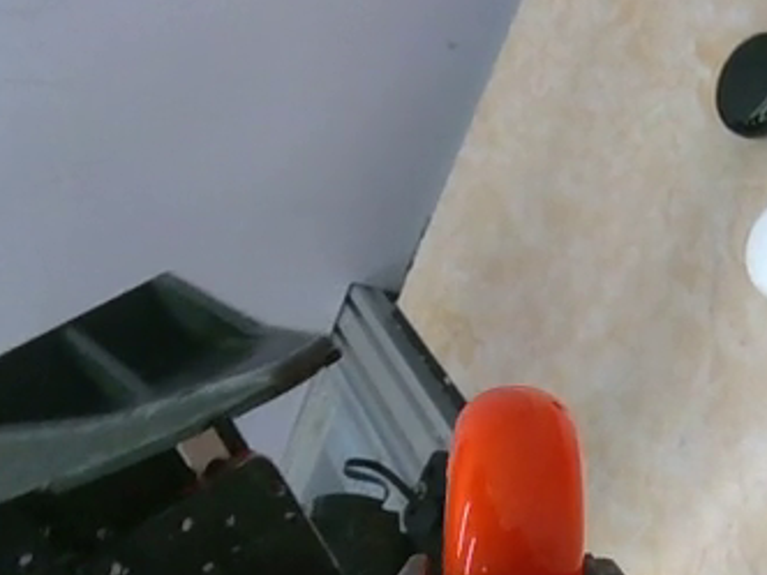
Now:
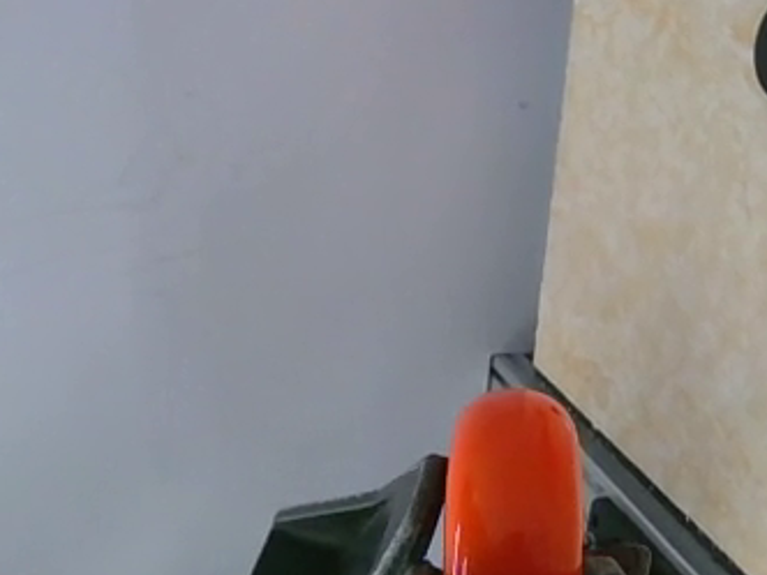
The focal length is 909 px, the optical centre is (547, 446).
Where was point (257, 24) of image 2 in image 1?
out of view
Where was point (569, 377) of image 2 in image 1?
[435, 327]
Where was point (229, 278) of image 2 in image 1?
[98, 124]
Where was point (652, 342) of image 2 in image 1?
[535, 316]
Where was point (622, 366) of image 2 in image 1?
[497, 330]
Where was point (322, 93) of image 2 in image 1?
out of view
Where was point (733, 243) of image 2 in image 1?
[645, 245]
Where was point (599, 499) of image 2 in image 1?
[440, 453]
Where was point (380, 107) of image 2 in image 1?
out of view
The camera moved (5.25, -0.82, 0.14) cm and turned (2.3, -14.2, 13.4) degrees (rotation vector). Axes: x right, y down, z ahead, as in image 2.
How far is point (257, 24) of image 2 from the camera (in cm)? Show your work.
Match in image 1: out of view, so can't triangulate
Estimated depth ≈ 59.8 cm
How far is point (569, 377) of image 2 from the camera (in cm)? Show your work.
Match in image 1: (435, 327)
Lens distortion: small
With the camera's turn undone = (435, 327) rotated by (-2.3, 14.2, -13.4) degrees = (639, 367)
Shift in x = 639 − 569 = 70 px
Pixels from centre = 639 − 547 = 92 px
Depth = (focal length × move right − pixels from centre × move ahead) / shift = (909 × 5.25 − 92 × 0.14) / 70 = (4772.25 − 12.88) / 70 = 4759.37 / 70 = 68.0 cm
